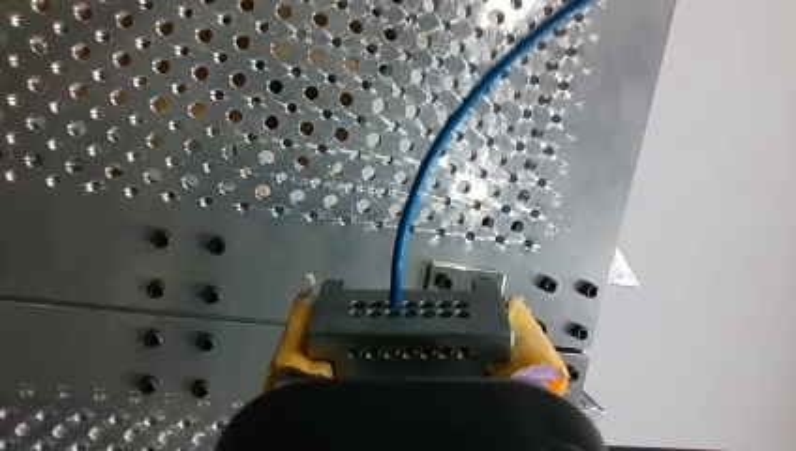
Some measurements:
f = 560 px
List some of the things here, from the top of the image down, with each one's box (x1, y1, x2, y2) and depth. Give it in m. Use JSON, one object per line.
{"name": "black screw", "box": [150, 229, 171, 248], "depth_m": 0.326}
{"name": "black screw", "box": [207, 237, 227, 256], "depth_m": 0.331}
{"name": "black screw", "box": [537, 274, 558, 293], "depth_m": 0.370}
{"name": "black screw", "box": [576, 280, 599, 299], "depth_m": 0.377}
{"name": "black screw", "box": [146, 280, 165, 299], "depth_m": 0.330}
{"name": "black screw", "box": [201, 286, 222, 304], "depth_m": 0.337}
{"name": "black screw", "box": [567, 323, 588, 340], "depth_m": 0.383}
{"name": "black screw", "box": [143, 329, 163, 348], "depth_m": 0.337}
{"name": "black screw", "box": [195, 333, 214, 351], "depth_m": 0.344}
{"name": "black screw", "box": [139, 376, 158, 395], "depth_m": 0.338}
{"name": "black screw", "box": [191, 380, 210, 398], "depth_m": 0.348}

